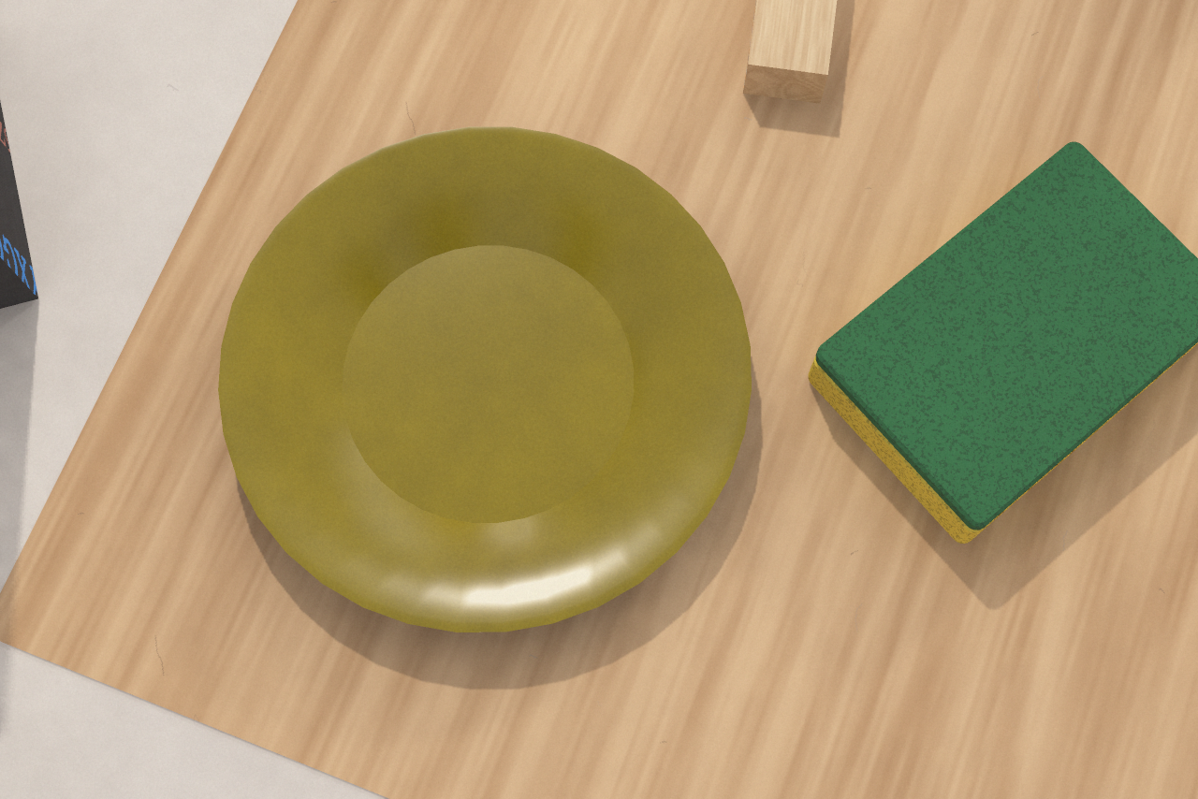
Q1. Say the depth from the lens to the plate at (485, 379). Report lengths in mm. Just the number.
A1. 496

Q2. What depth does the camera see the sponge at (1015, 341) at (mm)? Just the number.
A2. 478

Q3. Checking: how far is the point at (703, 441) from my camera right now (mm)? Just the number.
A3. 480

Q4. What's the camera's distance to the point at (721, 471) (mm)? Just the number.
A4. 474

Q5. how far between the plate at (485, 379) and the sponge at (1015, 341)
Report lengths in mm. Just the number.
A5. 157

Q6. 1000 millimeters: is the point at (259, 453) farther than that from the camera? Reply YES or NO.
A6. NO.

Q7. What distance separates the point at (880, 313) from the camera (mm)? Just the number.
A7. 480

